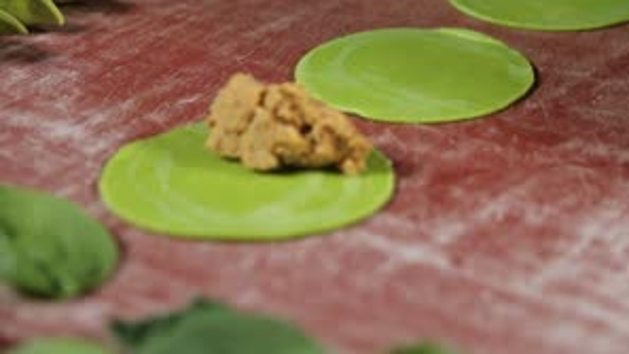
Taking its longest dimension, the round pasta disc at (234, 191) measures about 91 millimetres.
From the viewpoint of this photo, the round pasta disc at (234, 191) is 675 millimetres away.
